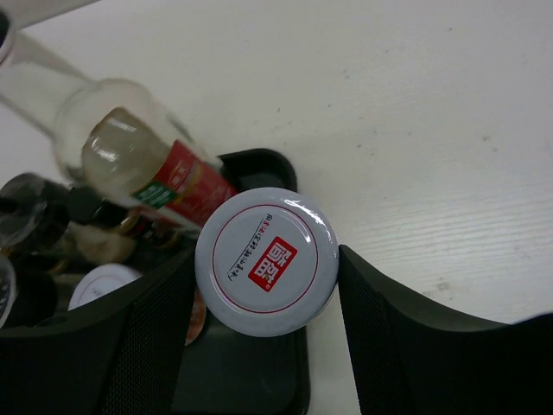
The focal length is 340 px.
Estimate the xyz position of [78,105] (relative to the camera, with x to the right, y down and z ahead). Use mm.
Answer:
(-88, -46, 149)

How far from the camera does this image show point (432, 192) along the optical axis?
0.931 feet

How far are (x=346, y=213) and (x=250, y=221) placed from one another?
0.17 meters

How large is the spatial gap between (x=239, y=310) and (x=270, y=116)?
0.26 m

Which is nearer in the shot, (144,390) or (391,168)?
(144,390)

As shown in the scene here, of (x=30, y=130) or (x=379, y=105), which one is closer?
(x=379, y=105)

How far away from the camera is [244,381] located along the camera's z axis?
0.28 metres

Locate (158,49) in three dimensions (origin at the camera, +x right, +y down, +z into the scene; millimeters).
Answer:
(-156, -210, 440)

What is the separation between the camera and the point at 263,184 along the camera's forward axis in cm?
33.1

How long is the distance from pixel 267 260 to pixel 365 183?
0.623ft

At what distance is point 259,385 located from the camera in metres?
0.28

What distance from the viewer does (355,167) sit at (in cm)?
31.0

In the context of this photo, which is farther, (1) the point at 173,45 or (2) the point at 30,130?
(2) the point at 30,130

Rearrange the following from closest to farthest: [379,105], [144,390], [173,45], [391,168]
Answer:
[144,390]
[391,168]
[379,105]
[173,45]

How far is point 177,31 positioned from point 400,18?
0.28 m

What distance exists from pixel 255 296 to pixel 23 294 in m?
0.18

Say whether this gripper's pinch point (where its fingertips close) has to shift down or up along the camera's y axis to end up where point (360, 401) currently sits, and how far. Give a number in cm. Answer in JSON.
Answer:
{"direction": "down", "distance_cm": 4.3}

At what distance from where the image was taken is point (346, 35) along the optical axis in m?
0.36

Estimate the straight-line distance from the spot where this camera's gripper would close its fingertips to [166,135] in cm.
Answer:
8.5

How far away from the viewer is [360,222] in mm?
294

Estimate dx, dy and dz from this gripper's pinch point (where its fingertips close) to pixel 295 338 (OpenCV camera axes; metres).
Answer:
(0.019, 0.083, 0.123)

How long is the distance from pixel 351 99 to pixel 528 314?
0.23 m

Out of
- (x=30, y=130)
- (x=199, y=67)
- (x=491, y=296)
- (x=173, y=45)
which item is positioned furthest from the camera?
(x=30, y=130)

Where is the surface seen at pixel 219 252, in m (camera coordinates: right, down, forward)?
(-0.024, 0.018, 0.141)

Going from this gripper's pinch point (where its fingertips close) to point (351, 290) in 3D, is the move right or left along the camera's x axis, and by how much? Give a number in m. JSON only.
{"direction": "right", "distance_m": 0.031}

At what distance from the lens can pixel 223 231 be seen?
0.469 feet

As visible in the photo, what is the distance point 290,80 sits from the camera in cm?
36.3
